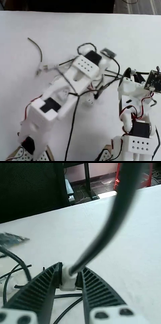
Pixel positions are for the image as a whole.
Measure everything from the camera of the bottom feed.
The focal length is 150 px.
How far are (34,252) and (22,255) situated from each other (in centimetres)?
2.9

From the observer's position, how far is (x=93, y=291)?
96 millimetres

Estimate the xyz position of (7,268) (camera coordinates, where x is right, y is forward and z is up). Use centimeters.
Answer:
(-16.1, 33.0, -5.5)

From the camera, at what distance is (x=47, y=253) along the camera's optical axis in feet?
1.13

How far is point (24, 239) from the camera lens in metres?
0.39

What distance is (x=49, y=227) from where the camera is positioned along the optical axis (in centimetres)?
41.6

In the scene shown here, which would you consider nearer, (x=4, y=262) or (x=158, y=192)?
(x=4, y=262)

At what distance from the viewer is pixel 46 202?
666mm

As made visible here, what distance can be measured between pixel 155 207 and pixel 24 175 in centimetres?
44.8

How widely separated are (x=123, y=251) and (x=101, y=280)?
0.23 meters

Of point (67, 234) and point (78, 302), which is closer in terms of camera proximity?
point (78, 302)

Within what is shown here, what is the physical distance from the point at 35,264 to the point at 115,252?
0.17m

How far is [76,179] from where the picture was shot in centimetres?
191.1

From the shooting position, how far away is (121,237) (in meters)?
0.35

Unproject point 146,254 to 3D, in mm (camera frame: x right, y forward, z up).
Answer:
(130, 304, -23)

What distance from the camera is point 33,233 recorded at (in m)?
0.41

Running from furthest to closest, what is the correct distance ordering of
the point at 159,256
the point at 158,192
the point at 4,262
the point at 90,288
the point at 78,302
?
the point at 158,192 → the point at 4,262 → the point at 159,256 → the point at 78,302 → the point at 90,288
